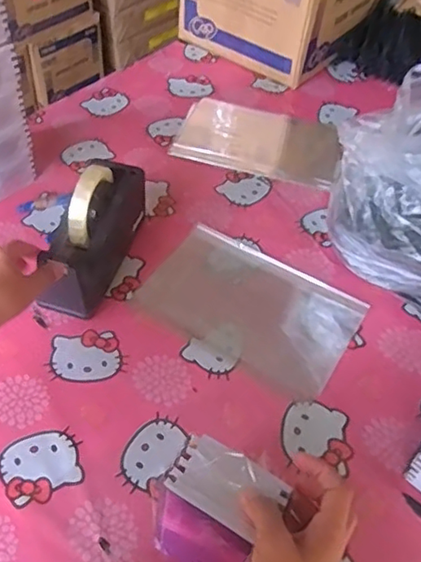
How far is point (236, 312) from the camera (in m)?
0.72
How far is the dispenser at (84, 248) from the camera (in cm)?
72.6
